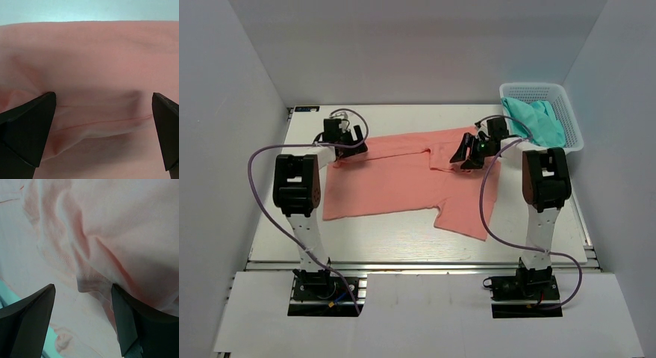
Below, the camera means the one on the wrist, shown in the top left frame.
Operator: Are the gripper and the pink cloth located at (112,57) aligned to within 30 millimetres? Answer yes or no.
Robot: yes
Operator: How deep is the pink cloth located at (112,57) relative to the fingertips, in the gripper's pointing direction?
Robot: 1.2 inches
